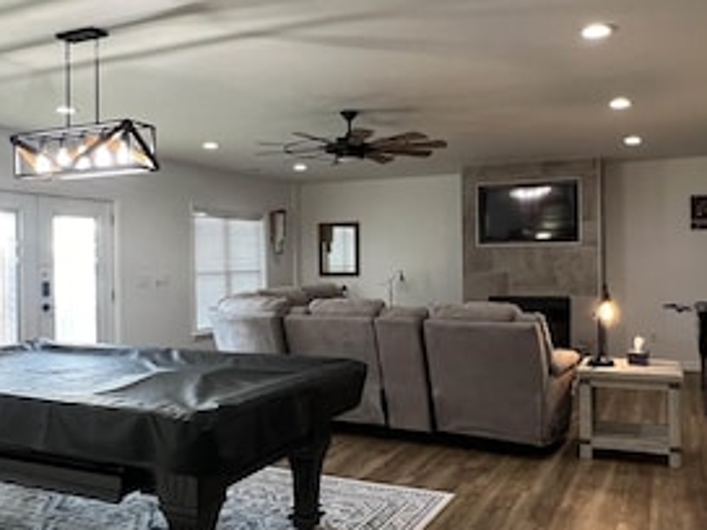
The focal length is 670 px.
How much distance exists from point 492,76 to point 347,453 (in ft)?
8.89

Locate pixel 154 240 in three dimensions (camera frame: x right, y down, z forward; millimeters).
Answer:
(-2098, -266, 7163)

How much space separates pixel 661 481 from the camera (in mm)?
3917

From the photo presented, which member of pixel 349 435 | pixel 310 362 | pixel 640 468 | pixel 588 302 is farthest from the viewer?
pixel 588 302

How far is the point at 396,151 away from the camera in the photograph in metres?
5.11

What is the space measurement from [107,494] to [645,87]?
4093 millimetres

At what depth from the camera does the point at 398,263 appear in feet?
30.3

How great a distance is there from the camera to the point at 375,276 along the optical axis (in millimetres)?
9397

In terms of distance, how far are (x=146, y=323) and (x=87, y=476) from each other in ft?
15.1

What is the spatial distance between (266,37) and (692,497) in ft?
11.0

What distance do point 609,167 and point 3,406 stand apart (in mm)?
7056

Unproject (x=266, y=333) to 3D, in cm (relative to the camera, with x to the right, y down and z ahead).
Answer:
(-66, 53, 518)

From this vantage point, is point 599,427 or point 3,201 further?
point 3,201

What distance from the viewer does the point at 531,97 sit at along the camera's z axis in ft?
15.9

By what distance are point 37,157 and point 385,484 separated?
2658 mm

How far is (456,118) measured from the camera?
5515mm

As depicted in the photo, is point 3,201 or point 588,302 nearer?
point 3,201

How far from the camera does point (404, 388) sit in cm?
482

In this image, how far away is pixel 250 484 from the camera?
3952 millimetres

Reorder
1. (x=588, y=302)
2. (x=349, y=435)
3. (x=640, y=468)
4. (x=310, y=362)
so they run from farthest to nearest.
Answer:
(x=588, y=302) → (x=349, y=435) → (x=640, y=468) → (x=310, y=362)

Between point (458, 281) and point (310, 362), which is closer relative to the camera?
point (310, 362)

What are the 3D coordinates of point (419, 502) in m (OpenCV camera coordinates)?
(0.36, 1.28, 3.64)

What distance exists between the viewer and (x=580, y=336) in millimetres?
7818
